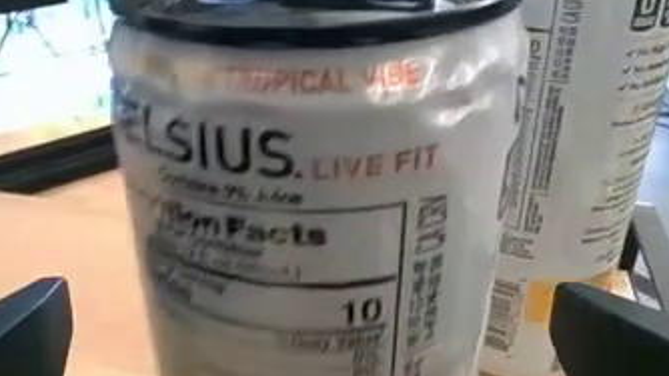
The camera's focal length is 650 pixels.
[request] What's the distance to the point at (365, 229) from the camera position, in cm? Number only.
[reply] 7.4
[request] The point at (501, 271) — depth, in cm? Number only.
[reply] 21.6
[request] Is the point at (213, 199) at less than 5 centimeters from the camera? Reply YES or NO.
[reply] NO
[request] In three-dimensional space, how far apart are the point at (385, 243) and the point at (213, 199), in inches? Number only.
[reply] 0.8
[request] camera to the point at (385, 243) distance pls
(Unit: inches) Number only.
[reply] 3.0
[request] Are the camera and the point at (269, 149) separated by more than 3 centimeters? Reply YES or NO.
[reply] YES
